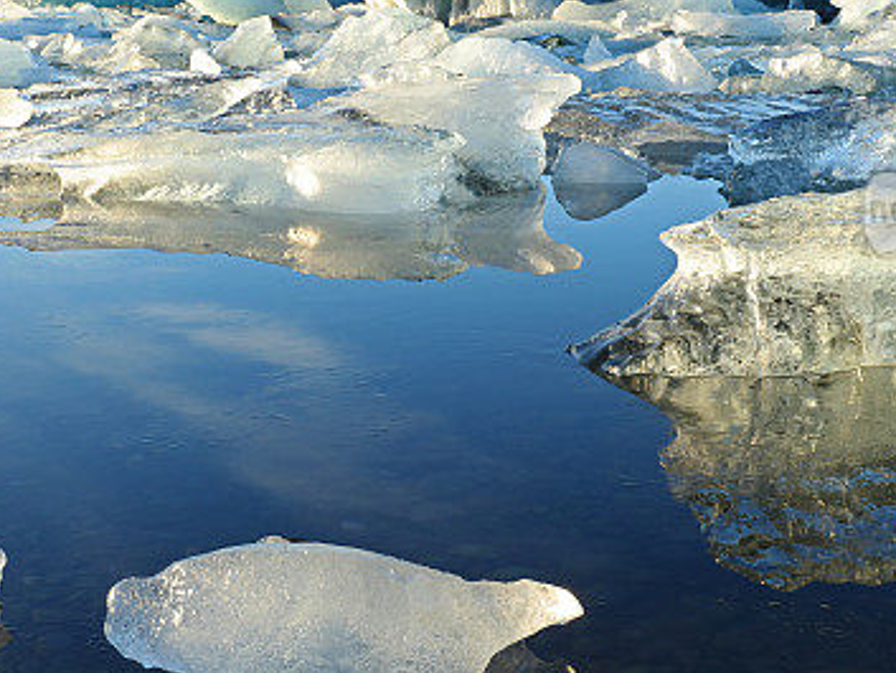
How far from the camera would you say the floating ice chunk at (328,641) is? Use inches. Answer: 70.4in
